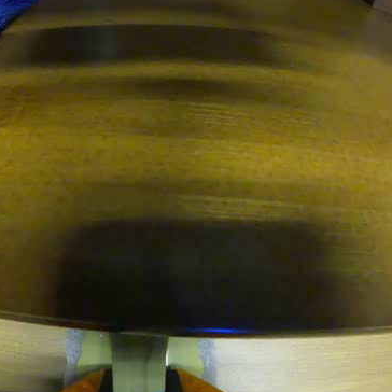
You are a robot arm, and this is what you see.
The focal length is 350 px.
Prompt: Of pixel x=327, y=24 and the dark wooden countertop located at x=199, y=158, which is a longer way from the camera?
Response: pixel x=327, y=24

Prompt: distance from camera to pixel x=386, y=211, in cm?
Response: 8.5 cm

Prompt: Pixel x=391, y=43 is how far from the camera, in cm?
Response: 13.5 cm

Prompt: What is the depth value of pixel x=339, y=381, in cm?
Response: 16.5 cm

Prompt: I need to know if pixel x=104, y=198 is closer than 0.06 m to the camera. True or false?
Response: false

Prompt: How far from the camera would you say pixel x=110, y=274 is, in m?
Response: 0.068 m

